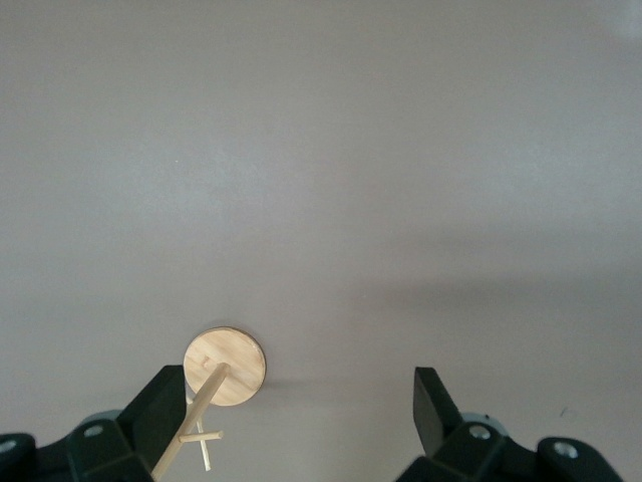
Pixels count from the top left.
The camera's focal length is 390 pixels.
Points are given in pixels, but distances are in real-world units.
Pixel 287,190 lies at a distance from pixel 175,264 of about 0.216 m.
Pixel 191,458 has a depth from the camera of 0.658 m.
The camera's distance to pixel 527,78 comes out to 0.573 m.
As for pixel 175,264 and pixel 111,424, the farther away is pixel 175,264.
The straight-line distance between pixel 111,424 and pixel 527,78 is 0.660 m.
